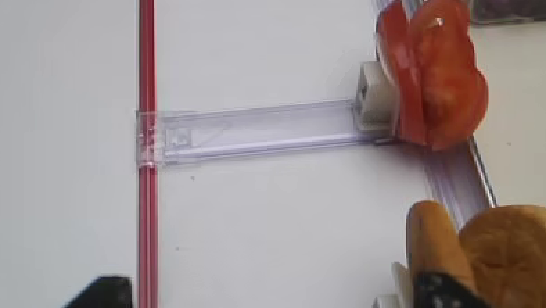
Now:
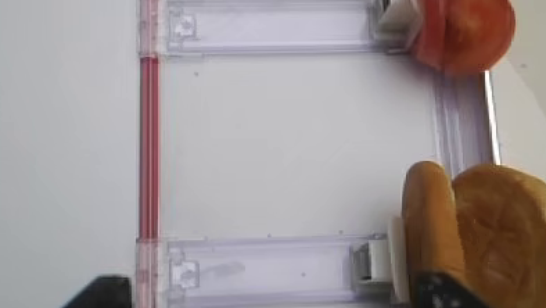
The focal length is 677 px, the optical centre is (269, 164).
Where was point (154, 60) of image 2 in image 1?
[151, 169]
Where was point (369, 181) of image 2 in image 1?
[373, 260]
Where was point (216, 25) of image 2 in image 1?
[210, 135]
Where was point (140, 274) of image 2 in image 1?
out of view
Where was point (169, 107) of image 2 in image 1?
[167, 208]
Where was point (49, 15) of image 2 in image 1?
[53, 140]
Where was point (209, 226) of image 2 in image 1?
out of view
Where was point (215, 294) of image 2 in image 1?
out of view
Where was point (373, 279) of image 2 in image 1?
out of view
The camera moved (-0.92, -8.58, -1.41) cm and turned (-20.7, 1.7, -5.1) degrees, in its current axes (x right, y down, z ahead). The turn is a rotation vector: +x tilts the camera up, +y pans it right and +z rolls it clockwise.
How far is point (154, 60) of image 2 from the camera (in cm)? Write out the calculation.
In image 1: (151, 169)
Lens distortion: small
Corrected for the turn = (151, 169) rotated by (20.7, -1.7, 5.1) degrees = (133, -99)
Disparity in y = -99 - 60 = -159 px
Pixels from centre = -99 - 164 = -263 px
Depth = (focal length * move down - pixels from centre * move ahead) / disparity = (677 * (-8.58) - (-263) * (-1.41)) / (-159) = (-5808.66 - 370.83) / (-159) = -6179.49 / (-159) = 38.9 cm
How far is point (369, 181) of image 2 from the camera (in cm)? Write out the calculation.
In image 1: (373, 260)
Lens distortion: small
Corrected for the turn = (373, 260) rotated by (20.7, -1.7, 5.1) degrees = (356, 21)
Disparity in y = 21 - 181 = -160 px
Pixels from centre = 21 - 164 = -143 px
Depth = (focal length * move down - pixels from centre * move ahead) / disparity = (677 * (-8.58) - (-143) * (-1.41)) / (-160) = (-5808.66 - 201.63) / (-160) = -6010.29 / (-160) = 37.6 cm
